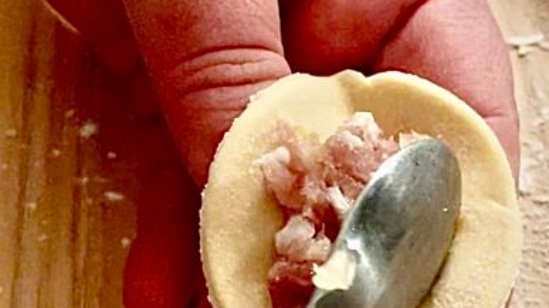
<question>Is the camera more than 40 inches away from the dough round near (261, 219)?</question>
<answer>No</answer>
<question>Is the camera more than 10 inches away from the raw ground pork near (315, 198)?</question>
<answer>Yes</answer>
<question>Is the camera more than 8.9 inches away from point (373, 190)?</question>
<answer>Yes</answer>
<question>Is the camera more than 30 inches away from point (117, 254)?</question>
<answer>No</answer>
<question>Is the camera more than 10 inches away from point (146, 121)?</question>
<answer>Yes</answer>
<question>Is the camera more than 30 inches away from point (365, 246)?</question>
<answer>No</answer>
